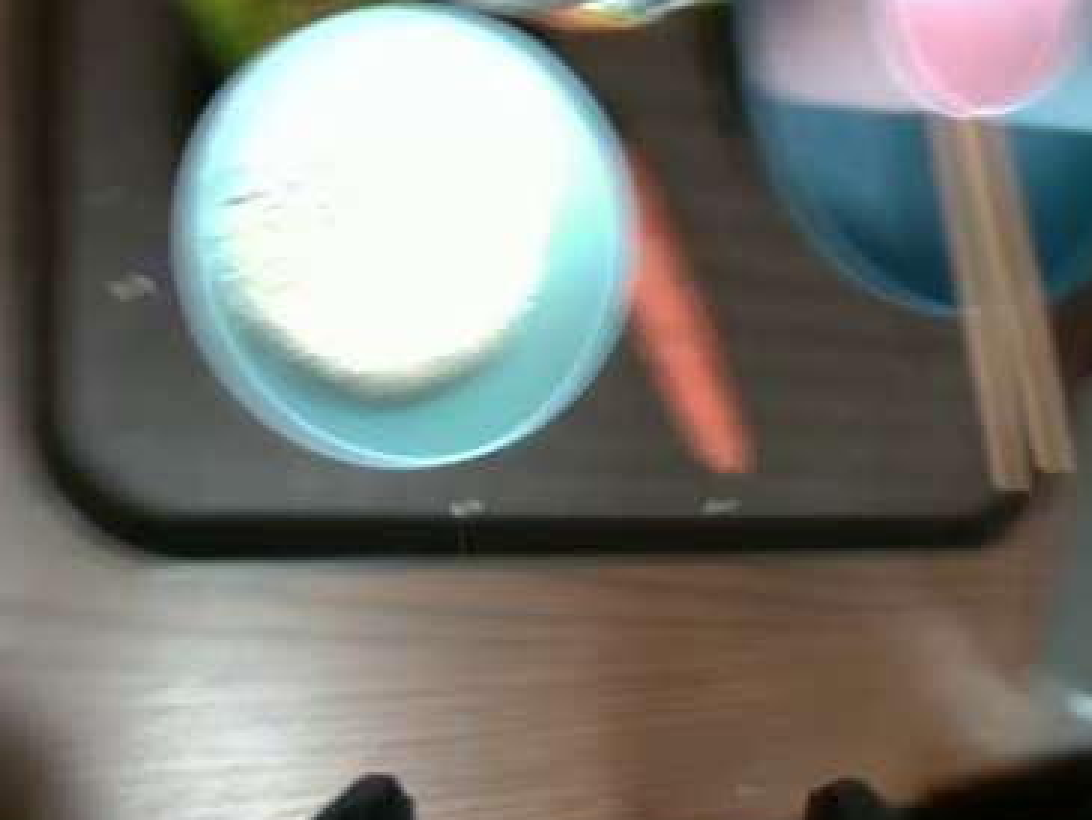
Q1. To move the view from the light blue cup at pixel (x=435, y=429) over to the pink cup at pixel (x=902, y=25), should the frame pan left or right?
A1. Right

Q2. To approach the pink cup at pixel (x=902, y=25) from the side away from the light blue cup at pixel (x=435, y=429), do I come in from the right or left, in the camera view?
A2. Right

